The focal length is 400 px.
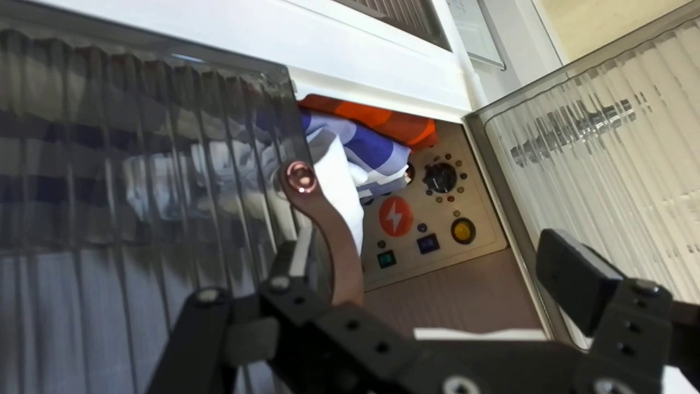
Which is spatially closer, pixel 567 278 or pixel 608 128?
pixel 567 278

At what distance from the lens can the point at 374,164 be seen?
340 millimetres

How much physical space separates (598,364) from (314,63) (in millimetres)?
220

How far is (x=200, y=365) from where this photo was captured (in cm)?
8.5

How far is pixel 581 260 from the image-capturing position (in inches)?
5.21

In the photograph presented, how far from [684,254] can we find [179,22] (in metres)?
0.330

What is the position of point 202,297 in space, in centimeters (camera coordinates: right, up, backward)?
(-3.9, -2.6, -10.6)

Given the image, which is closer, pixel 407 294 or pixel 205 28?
pixel 205 28

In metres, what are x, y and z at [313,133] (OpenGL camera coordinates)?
(-0.027, 0.047, -0.295)

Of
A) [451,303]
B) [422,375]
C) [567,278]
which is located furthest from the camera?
[451,303]

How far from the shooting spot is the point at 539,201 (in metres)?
0.312

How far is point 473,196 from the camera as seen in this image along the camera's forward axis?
34.1 cm

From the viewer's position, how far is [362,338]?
0.287ft

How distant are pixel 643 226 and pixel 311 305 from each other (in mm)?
271

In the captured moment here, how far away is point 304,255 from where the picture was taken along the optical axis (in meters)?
0.134

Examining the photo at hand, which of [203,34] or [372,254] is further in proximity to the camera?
[372,254]

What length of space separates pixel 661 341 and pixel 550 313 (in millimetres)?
234

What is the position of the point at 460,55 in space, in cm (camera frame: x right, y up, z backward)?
(10.3, 13.4, -37.6)

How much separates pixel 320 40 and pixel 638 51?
220 mm

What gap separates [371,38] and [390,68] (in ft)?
0.088

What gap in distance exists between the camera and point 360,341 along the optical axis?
0.086m

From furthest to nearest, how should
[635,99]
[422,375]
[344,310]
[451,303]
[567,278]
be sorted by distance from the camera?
[451,303]
[635,99]
[567,278]
[344,310]
[422,375]

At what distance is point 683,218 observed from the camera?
0.865 feet
